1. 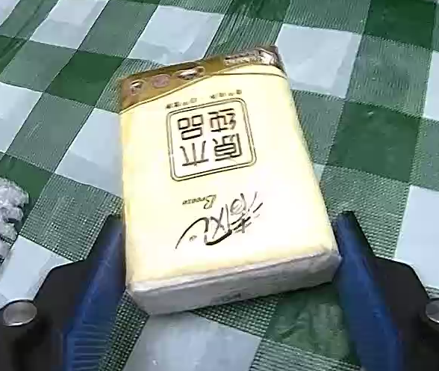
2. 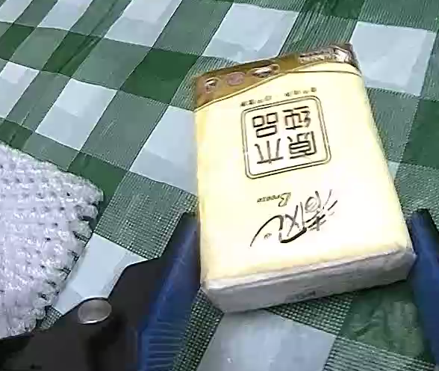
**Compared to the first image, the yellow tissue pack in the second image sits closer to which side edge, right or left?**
right

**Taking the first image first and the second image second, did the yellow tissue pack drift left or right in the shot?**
right

